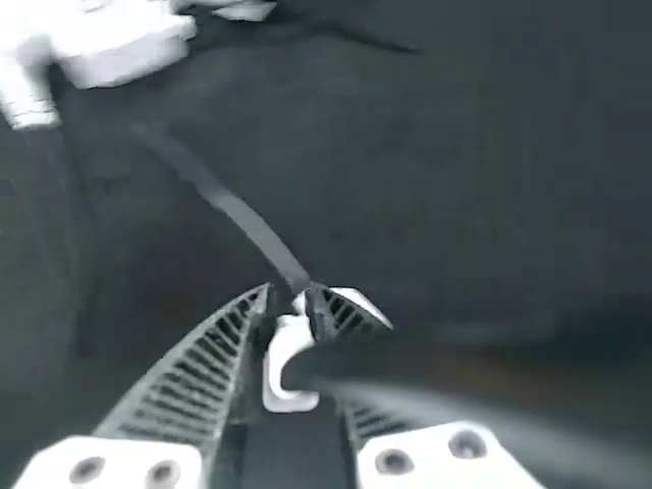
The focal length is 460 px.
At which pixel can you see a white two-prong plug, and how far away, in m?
(276, 365), 0.115 m

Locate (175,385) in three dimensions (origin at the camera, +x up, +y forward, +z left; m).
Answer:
(-0.028, 0.090, 0.028)

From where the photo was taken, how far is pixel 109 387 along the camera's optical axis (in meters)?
0.218

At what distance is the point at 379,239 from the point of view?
237 mm

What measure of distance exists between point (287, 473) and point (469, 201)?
15.9 centimetres

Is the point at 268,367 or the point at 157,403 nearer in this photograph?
the point at 157,403

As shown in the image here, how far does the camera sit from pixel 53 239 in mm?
235

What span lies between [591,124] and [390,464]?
24.7 centimetres

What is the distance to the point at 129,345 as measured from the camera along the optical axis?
0.223 m

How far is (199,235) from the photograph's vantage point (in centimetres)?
23.6

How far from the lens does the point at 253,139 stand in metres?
0.250

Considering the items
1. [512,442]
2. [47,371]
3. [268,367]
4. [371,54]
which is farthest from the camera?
[371,54]

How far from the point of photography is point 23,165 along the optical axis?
0.803 ft

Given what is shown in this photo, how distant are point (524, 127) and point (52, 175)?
0.253m

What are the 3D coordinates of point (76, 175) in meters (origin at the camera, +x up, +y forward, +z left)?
(0.033, 0.244, 0.128)

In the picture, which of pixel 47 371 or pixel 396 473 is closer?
pixel 396 473

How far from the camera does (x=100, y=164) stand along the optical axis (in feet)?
0.805

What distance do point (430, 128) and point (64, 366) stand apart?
8.65 inches
